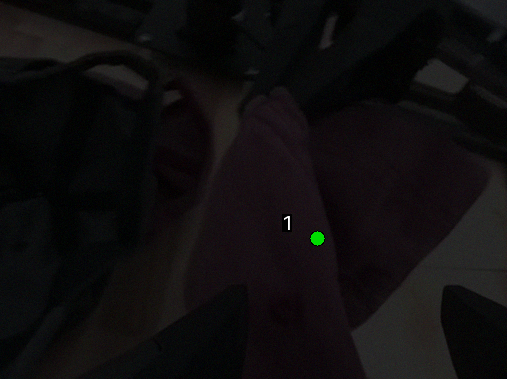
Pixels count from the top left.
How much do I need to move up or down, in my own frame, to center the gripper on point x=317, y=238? 14 mm up
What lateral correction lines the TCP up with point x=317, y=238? 7 mm to the left
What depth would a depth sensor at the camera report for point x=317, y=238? 111 mm
